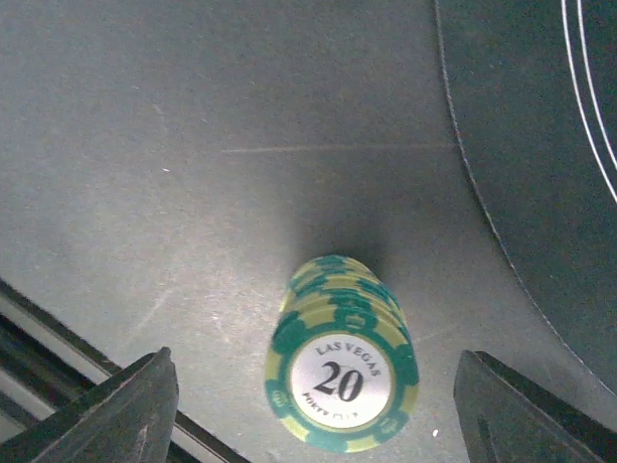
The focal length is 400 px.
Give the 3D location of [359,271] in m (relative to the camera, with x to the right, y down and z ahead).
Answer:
(0.018, 0.014, 0.135)

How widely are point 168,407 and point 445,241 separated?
119 millimetres

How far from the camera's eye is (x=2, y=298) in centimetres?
18.2

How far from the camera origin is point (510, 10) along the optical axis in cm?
14.7

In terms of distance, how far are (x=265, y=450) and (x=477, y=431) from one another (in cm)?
12.6

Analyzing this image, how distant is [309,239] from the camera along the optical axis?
0.165 m

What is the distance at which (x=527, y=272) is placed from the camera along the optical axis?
0.158 metres

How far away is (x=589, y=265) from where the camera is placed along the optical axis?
0.155 metres

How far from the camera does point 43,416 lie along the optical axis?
18.6cm

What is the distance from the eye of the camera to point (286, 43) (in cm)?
15.6

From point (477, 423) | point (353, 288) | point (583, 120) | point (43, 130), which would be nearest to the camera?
point (477, 423)

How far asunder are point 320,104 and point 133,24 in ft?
0.276

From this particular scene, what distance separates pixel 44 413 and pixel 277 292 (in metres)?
0.130

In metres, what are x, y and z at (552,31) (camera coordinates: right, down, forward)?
(0.091, -0.074, 0.147)

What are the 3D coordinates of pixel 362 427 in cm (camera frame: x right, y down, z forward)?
(1.4, 5.0, 10.0)

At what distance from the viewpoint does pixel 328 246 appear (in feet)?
0.541

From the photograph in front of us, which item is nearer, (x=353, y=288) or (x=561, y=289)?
(x=353, y=288)

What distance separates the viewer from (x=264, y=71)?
15.8cm

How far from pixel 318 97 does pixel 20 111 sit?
0.426 ft

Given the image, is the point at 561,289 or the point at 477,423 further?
the point at 561,289

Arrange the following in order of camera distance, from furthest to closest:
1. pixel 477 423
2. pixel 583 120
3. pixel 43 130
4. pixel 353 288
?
pixel 43 130
pixel 583 120
pixel 353 288
pixel 477 423

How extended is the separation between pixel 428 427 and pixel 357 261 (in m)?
0.080
